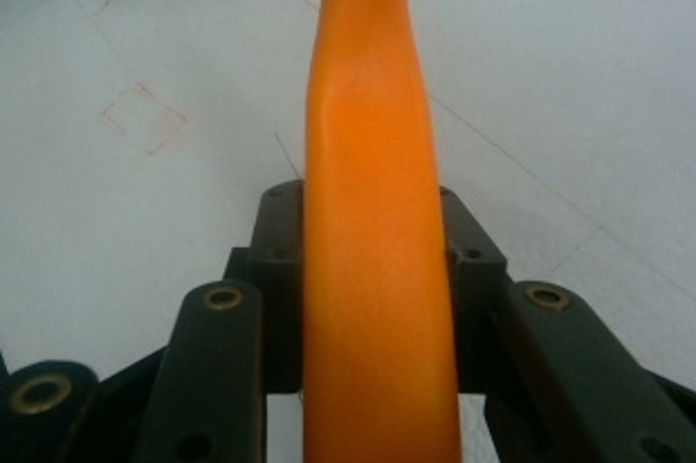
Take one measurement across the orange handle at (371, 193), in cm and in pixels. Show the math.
Real size ≈ 2.2 cm
Opposite edges: (306, 193), (438, 193)
Apparent size = 438 - 306 = 132 px
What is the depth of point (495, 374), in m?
0.075
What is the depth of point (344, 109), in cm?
8.6
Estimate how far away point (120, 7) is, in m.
0.278
